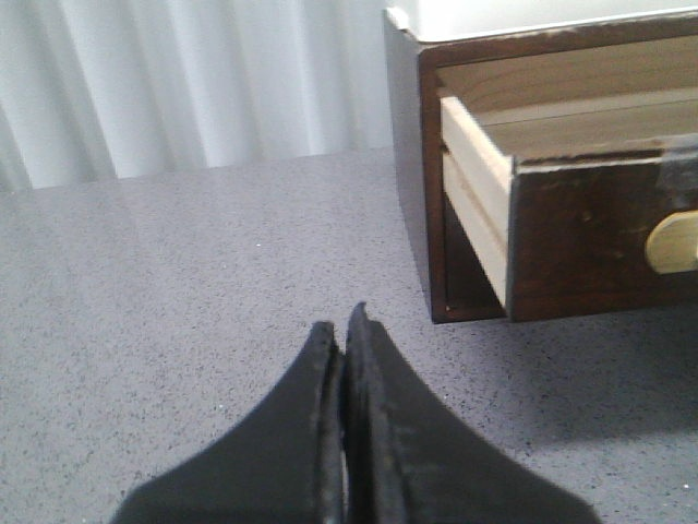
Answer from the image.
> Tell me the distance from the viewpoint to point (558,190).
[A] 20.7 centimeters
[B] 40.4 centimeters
A
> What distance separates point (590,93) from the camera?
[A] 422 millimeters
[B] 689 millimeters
A
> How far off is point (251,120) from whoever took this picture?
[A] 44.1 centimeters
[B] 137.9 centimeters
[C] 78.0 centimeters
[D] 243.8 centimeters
C
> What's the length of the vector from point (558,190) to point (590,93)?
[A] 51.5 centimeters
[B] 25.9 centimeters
B
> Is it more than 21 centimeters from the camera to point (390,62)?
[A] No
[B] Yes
B
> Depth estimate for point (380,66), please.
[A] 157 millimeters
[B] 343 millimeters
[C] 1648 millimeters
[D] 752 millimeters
D
